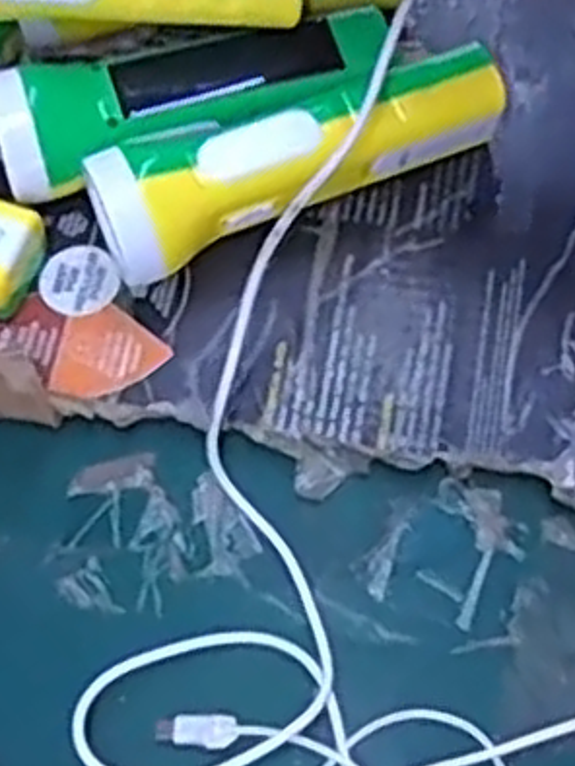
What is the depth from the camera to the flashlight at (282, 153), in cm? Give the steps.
Edges: (101, 229), (499, 69)
Actual span across the view: about 17.1 cm
Apparent span = sqrt((499 - 101)^2 + (229 - 69)^2) = 429 px
Focal length: about 1210 px
Distance = focal length * actual span / apparent span = 1210 * 17.1 / 429 = 48.2 cm
